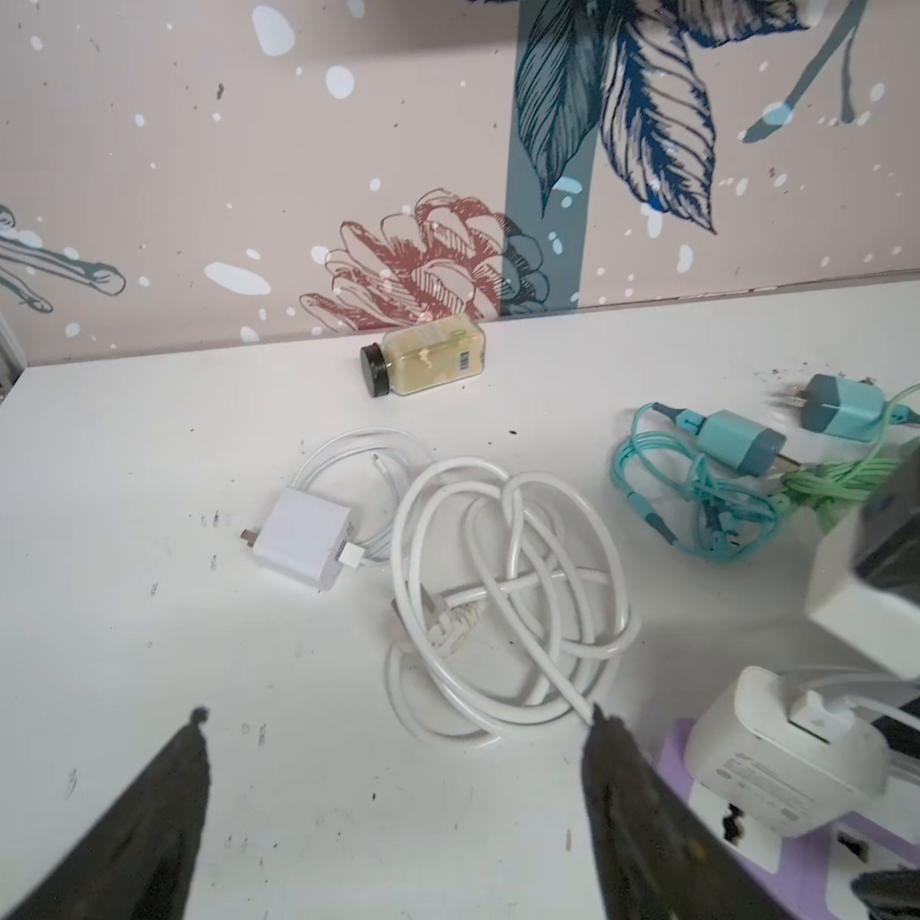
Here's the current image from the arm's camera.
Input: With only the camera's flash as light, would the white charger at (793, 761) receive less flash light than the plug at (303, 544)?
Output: No
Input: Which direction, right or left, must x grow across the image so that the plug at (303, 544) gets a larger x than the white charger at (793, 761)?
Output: Left
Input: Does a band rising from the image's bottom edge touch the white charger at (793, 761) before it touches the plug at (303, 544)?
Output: Yes
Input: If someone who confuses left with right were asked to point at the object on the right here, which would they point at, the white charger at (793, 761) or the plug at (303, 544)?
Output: The plug
